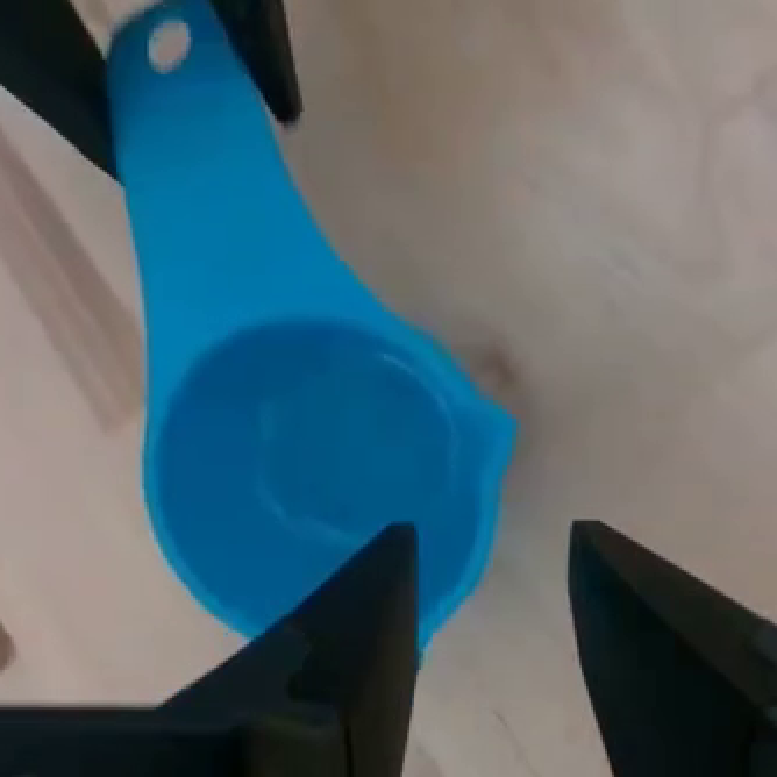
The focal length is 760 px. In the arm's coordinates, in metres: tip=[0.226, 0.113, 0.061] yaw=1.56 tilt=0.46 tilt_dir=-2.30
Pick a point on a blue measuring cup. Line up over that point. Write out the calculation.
Blue measuring cup: at (329, 433)
Going straight down, the gripper lands at: (571, 484)
Offset right in the image ≈ -0.049 m
Offset up in the image ≈ 0.012 m
Image right, in the arm's axes = (cos(yaw), sin(yaw)) = (cos(1.56), sin(1.56)) = (0.011, 1.000)
Image up, in the arm's axes = (-sin(yaw), cos(yaw)) = (-1.000, 0.011)
Move = offset right · image right + offset up · image up = -0.049 · (0.011, 1.000) + 0.012 · (-1.000, 0.011) = (-0.013, -0.049) m
Target = tip + move = (0.226, 0.113) + (-0.013, -0.049) = (0.213, 0.064) m
Distance to move = √((-0.013)² + (-0.049)²) = 0.051 m
Lined up to begin with (within 0.02 m)? 0.051 ≥ 0.02, so no
